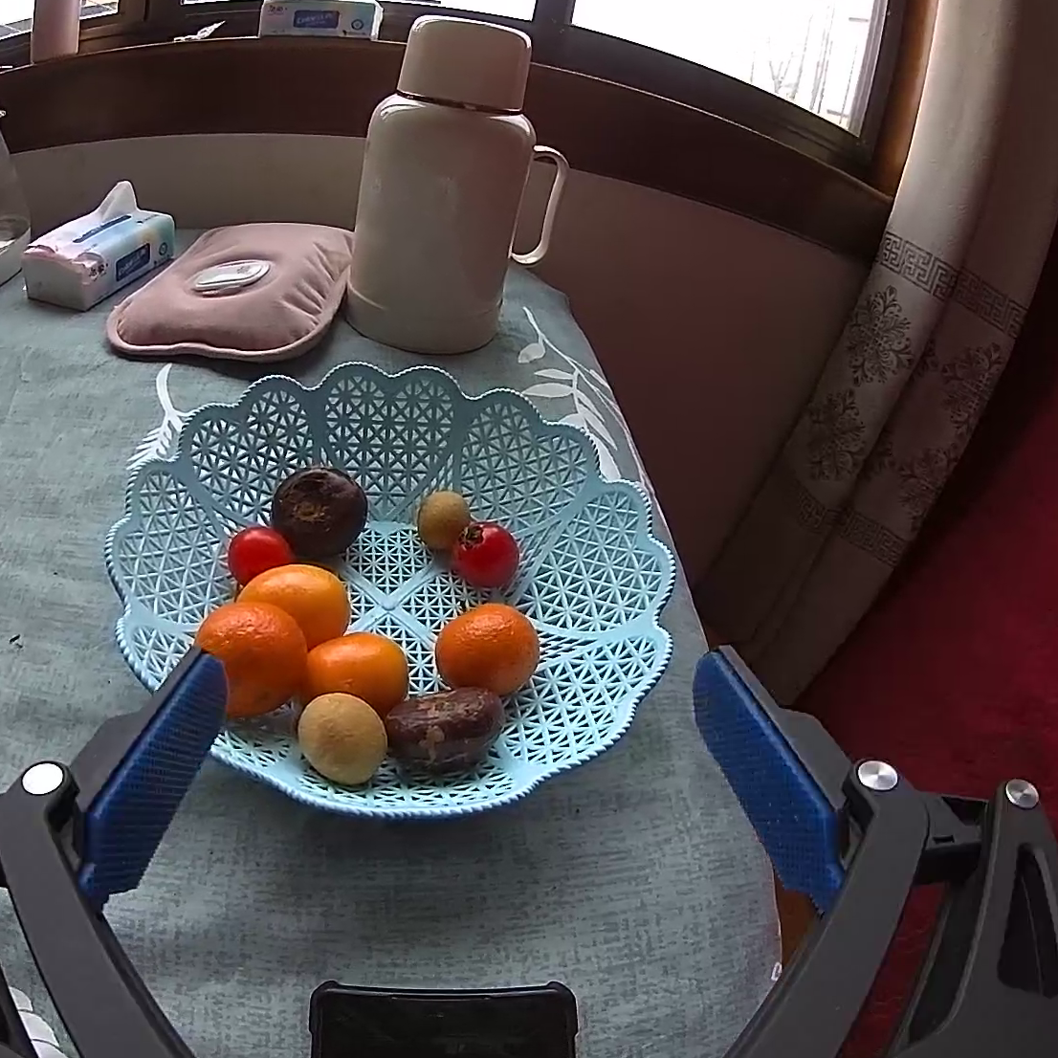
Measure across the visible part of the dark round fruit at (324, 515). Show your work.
Physical size ≈ 4.0 cm
Opposite edges: (289, 477), (350, 543)
Apparent size = √((350 - 289)² + (543 - 477)²) = 90 px
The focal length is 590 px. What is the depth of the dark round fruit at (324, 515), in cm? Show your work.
Depth = focal length × physical size / apparent size = 590 × 4.0 / 90 = 26.2 cm
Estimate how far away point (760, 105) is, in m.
0.618
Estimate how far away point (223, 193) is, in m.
0.578
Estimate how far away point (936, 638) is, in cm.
65.2
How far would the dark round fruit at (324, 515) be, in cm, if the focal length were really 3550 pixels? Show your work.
Depth = focal length × physical size / apparent size = 3550 × 4.0 / 90 = 157.8 cm
